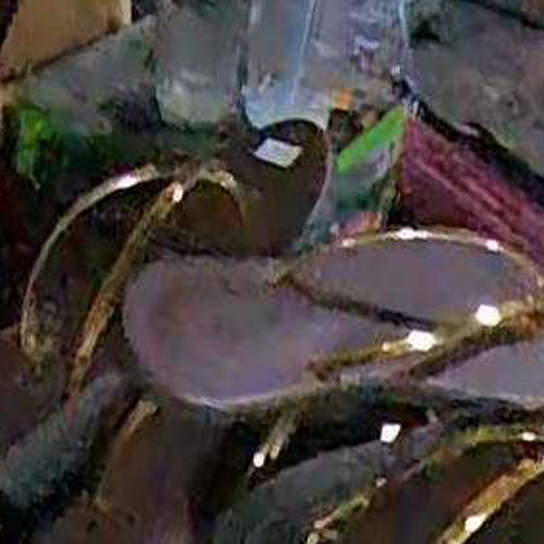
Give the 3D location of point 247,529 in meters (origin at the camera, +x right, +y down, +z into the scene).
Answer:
(-0.010, 0.103, 0.516)

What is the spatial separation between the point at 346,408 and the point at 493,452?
62 mm

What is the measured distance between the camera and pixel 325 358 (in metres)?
0.516

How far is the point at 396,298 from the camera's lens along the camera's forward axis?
0.523m

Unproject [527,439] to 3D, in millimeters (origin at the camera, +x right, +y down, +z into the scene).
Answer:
(96, 63, 485)

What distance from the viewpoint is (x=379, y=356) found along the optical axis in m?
0.510

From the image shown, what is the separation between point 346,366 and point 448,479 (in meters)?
0.060

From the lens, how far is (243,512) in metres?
0.515

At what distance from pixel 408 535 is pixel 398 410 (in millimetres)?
48

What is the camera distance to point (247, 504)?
513mm

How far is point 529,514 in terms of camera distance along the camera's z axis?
49.0 cm

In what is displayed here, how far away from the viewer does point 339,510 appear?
0.503 m

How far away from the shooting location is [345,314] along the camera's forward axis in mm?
518

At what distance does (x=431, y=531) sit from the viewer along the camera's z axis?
49.4 centimetres

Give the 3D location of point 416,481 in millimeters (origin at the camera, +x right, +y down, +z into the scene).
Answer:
(56, 81, 499)
